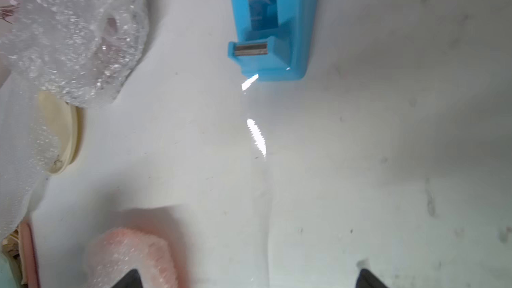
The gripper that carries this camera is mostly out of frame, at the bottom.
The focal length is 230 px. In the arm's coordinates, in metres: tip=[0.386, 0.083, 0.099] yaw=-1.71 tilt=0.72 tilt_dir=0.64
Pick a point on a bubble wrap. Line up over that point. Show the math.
Bubble wrap: at (75, 40)
Where the gripper would land: (311, 227)
Gap right in the picture ≈ -0.233 m
Gap up in the picture ≈ 0.161 m
Picture right, in the arm's axes = (cos(yaw), sin(yaw)) = (cos(-1.71), sin(-1.71)) = (-0.139, -0.990)
Picture up, in the arm's axes = (-sin(yaw), cos(yaw)) = (0.990, -0.139)
Move = gap right * picture right + gap up * picture up = -0.233 * (-0.139, -0.990) + 0.161 * (0.990, -0.139) = (0.192, 0.208) m
Target = tip + move = (0.386, 0.083) + (0.192, 0.208) = (0.578, 0.291) m
Length of the move = sqrt(0.192^2 + 0.208^2) = 0.283 m
Lined up before moving (within 0.02 m)? 0.283 >= 0.02, so no
